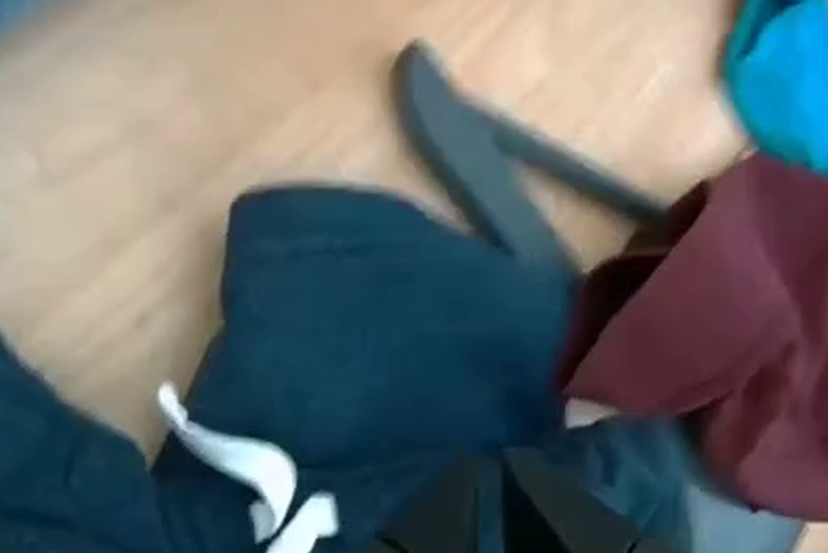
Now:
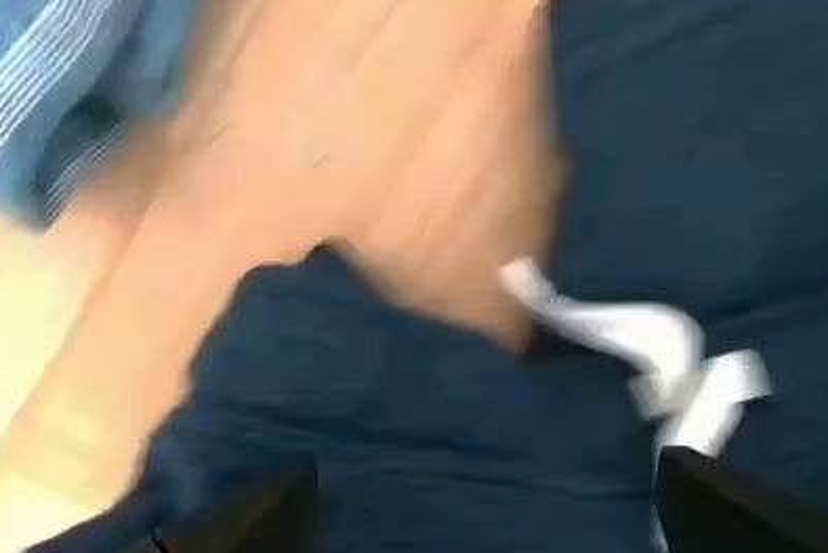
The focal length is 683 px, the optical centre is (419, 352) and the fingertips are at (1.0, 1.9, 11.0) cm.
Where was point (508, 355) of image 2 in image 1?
[142, 463]
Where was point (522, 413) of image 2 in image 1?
[148, 516]
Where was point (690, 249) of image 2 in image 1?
[307, 405]
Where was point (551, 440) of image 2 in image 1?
[165, 542]
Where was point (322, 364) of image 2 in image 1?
out of view
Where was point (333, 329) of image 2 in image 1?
out of view
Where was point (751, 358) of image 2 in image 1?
[333, 499]
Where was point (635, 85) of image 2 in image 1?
[292, 276]
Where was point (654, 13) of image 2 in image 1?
[309, 232]
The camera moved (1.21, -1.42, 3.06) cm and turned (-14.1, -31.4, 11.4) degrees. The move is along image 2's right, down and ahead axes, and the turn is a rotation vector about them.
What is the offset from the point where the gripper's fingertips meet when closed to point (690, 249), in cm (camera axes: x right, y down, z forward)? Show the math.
Same point in image 1: (307, 405)
Lens distortion: small
With the camera's turn undone = (307, 405) rotated by (14.1, 31.4, -11.4) degrees = (692, 213)
Disparity in y = 213 − 249 = -36 px
Pixels from centre = 213 − 352 = -139 px
Depth = (focal length × move down − pixels from centre × move ahead) / disparity = (683 × (-1.42) − (-139) × 3.06) / (-36) = (-969.86 − (-425.34)) / (-36) = -544.52 / (-36) = 15.1 cm
Right of the camera = (x − centre x) × depth / focal length = (690 − 419) × 15.1 / 683 = 6.0 cm
Down from the camera = (y − centre y) × depth / focal length = (249 − 352) × 15.1 / 683 = -2.3 cm
Offset = (right, down, depth) − fingertips = (6.0, -2.3, 15.1) − (1.0, 1.9, 11.0) = (5.0, -4.2, 4.1) cm
Would the fingertips close on that exact spot? no
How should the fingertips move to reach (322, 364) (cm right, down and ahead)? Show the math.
Same point in image 1: out of view, so can't triangulate
Depth ≈ 11.8 cm
Right of the camera = (x − centre x) × depth / focal length = (322 − 419) × 11.8 / 683 = -1.7 cm
Down from the camera = (y − centre y) × depth / focal length = (364 − 352) × 11.8 / 683 = 0.2 cm
Offset = (right, down, depth) − fingertips = (-1.7, 0.2, 11.8) − (1.0, 1.9, 11.0) = (-2.7, -1.7, 0.8) cm
Would the fingertips close on that exact spot? maybe
